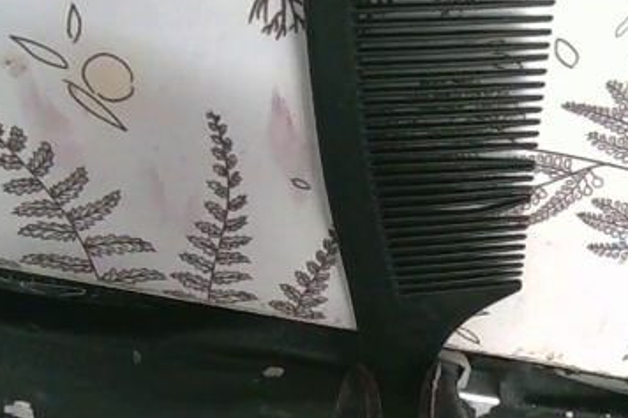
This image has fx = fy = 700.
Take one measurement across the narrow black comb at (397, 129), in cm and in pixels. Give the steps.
Physical span ≈ 3.7 cm
Endpoints: (318, 129), (537, 129)
Span in the image = 537 - 318 = 219 px
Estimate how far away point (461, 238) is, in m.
0.127
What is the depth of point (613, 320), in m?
0.147
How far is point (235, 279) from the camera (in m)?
0.128
